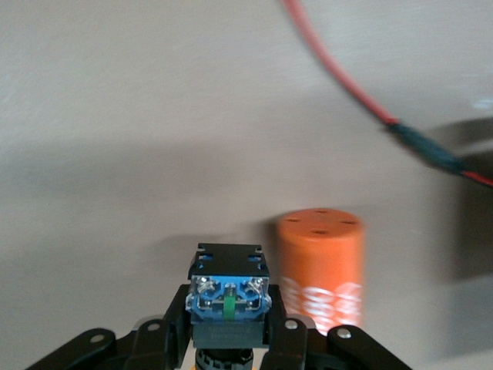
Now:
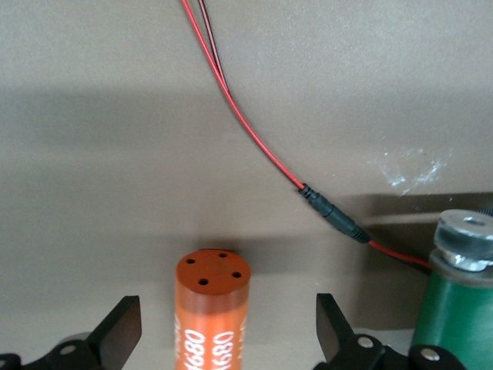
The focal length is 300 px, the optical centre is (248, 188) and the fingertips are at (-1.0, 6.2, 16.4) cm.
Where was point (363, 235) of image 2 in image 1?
[455, 164]
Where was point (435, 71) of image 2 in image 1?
out of view
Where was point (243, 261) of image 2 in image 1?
[347, 213]
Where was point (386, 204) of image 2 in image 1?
[474, 129]
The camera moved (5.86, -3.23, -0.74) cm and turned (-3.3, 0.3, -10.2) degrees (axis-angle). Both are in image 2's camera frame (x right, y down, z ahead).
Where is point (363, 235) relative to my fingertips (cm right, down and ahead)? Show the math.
Match in image 1: (455, 164)
Lens distortion: small
Without the rotation = (455, 164) rotated by (3.3, -0.3, 10.2) degrees = (456, 184)
Parallax in x = 456 - 363 = 93 px
Pixels from centre = 456 - 248 = 208 px
Depth = (focal length × move right - pixels from centre × move ahead) / parallax = (300 × 5.86 - 208 × (-0.74)) / 93 = (1758 - (-153.92)) / 93 = 1911.92 / 93 = 20.6 cm
Right of the camera = (x - centre x) × depth / focal length = (363 - 248) × 20.6 / 300 = 7.9 cm
Down from the camera = (y - centre y) × depth / focal length = (235 - 188) × 20.6 / 300 = 3.2 cm
From the fingertips = (right, down, depth) - fingertips = (7.9, 3.2, 20.6) - (-1.0, 6.2, 16.4) = (8.9, -3.0, 4.2) cm
Between the fingers? no
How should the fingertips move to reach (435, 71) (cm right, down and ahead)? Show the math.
Match in image 1: out of view, so can't triangulate
Depth by eye ≈ 16.8 cm
Right of the camera ≈ 10.6 cm
Down from the camera ≈ -6.7 cm
From the fingertips = (right, down, depth) - fingertips = (10.6, -6.7, 16.8) - (-1.0, 6.2, 16.4) = (11.6, -12.9, 0.4) cm
Between the fingers? no
